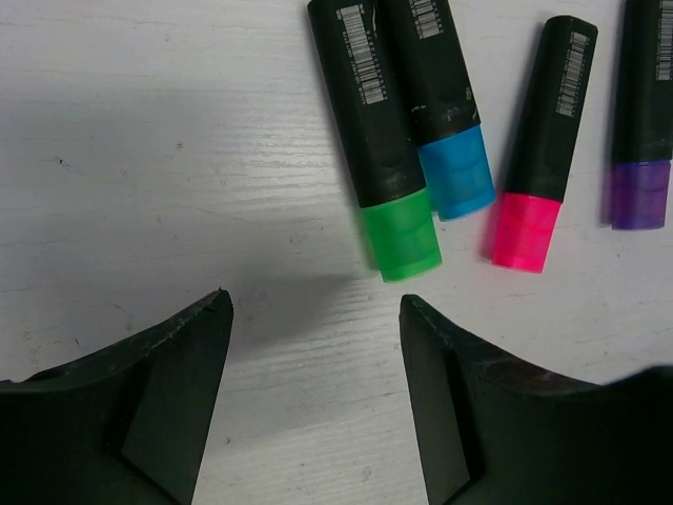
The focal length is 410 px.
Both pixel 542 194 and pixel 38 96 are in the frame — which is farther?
pixel 542 194

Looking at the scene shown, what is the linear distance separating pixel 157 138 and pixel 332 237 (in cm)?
7.3

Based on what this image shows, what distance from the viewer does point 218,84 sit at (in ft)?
0.465

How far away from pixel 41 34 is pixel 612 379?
301mm

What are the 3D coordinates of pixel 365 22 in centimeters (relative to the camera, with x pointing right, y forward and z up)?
(1.2, 13.8, 7.9)

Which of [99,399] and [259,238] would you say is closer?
[99,399]

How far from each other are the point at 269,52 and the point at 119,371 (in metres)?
0.117

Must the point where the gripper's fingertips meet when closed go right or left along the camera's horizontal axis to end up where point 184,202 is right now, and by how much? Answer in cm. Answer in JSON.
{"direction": "left", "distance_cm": 4.6}

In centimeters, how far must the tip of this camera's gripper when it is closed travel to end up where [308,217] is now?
3.4

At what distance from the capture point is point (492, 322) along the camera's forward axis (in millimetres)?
197

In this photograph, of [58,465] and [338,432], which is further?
[338,432]

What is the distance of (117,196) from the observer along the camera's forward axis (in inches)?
5.51

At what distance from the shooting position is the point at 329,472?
18.8 cm

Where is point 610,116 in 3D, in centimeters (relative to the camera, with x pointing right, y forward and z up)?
(13.2, 19.1, 6.6)

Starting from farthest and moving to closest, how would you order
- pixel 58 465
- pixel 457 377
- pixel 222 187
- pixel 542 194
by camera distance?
pixel 542 194, pixel 222 187, pixel 457 377, pixel 58 465

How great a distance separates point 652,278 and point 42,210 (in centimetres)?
28.5

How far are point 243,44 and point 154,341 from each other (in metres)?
0.104

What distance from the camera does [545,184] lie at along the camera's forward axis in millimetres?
170

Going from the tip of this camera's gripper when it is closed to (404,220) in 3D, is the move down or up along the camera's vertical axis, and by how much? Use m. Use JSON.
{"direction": "up", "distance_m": 0.030}

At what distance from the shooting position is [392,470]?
0.649 ft

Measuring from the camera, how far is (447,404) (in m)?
0.089

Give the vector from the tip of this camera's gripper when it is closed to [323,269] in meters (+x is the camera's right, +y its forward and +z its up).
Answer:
(0.003, 0.017, 0.011)

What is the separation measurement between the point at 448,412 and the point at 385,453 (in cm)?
12.1

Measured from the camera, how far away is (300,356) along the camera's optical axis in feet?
0.563

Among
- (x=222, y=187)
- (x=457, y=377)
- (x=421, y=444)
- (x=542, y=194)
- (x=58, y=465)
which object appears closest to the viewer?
(x=58, y=465)

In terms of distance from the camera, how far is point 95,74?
0.131 meters

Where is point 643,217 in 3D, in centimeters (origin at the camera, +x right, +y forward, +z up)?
(14.7, 19.1, 1.8)
